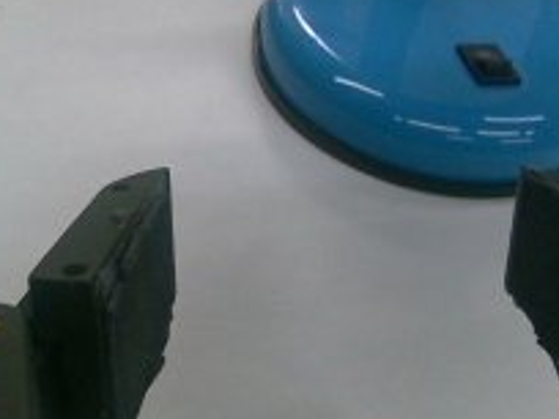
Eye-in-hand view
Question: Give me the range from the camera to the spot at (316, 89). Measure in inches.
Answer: 7.6 inches from the camera.

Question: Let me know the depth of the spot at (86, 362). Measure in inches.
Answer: Around 2.7 inches.

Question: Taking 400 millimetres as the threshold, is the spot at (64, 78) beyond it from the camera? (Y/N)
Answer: N

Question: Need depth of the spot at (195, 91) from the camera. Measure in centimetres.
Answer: 21.3 centimetres.

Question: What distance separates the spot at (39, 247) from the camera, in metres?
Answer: The camera is 0.164 metres from the spot at (39, 247).

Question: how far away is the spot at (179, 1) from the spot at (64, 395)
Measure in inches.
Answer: 8.3 inches

